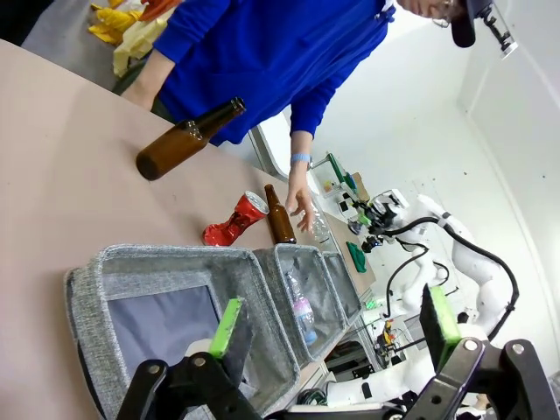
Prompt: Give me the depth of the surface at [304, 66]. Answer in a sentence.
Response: The z-distance from the camera to the surface at [304, 66] is 71.2 centimetres.

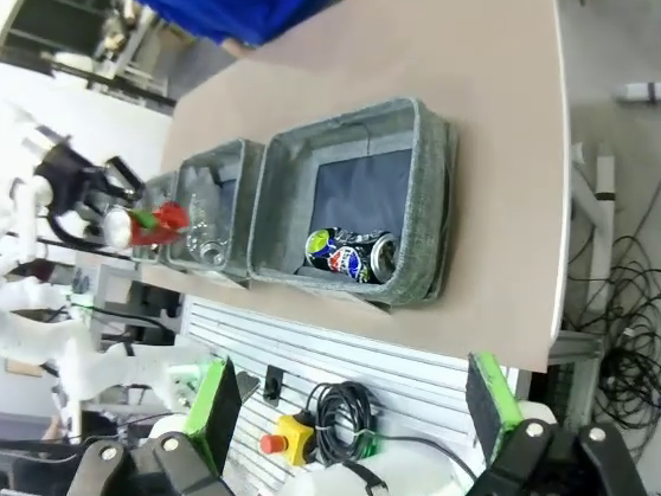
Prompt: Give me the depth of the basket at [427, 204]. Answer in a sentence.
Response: The z-distance from the camera to the basket at [427, 204] is 44.0 centimetres.

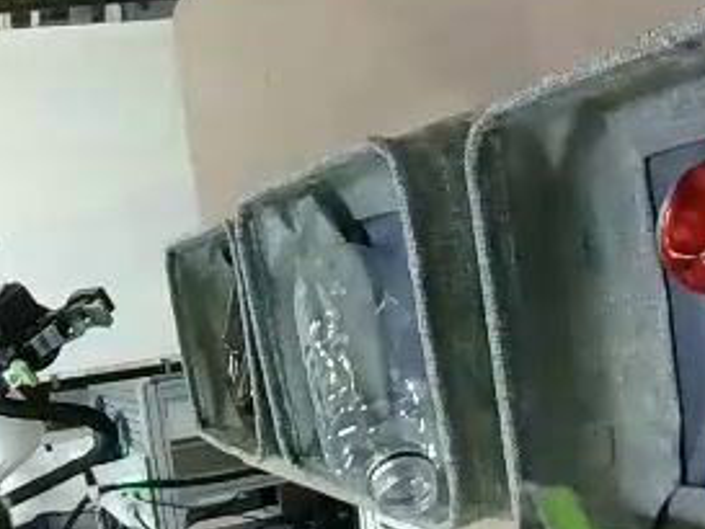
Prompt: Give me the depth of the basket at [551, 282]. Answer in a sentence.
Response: The z-distance from the camera to the basket at [551, 282] is 45.7 centimetres.

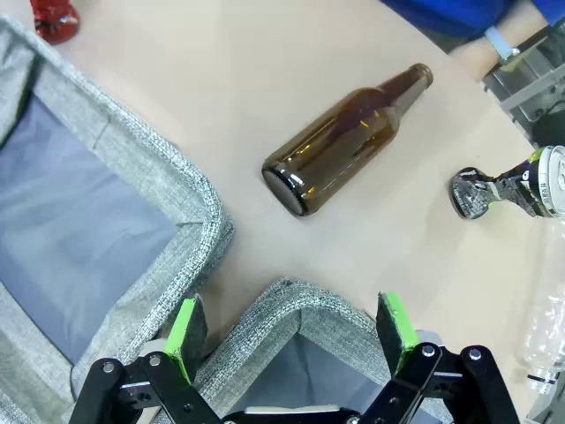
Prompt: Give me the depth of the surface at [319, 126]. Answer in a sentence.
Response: The z-distance from the camera to the surface at [319, 126] is 23.5 centimetres.

